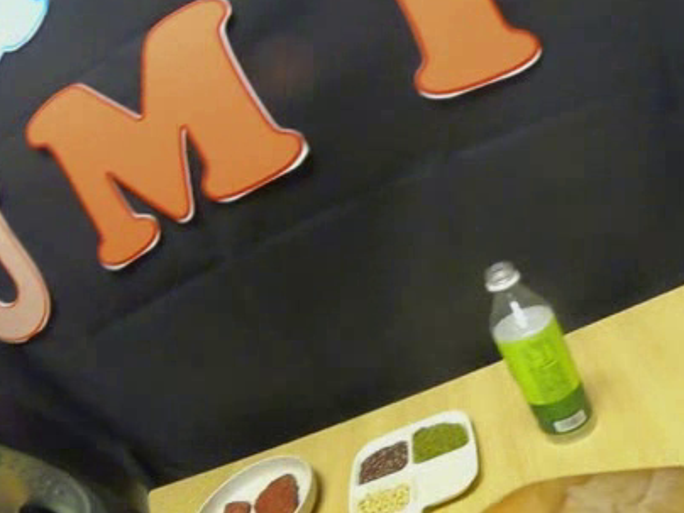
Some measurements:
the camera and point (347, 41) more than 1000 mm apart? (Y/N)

N.

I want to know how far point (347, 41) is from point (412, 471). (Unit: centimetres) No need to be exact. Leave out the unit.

58

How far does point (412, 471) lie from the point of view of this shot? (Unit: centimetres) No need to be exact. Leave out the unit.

55

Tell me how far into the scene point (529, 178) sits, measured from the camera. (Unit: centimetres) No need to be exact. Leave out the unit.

65

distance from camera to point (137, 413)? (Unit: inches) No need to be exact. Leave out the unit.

34

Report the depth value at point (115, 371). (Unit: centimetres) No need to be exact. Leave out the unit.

84

